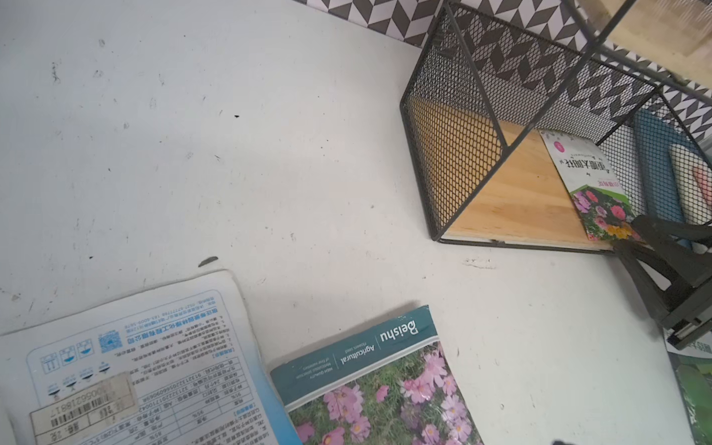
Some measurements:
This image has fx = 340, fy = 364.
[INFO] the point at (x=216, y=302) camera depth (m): 0.194
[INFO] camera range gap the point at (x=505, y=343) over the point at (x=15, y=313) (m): 0.088
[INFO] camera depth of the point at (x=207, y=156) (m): 0.248
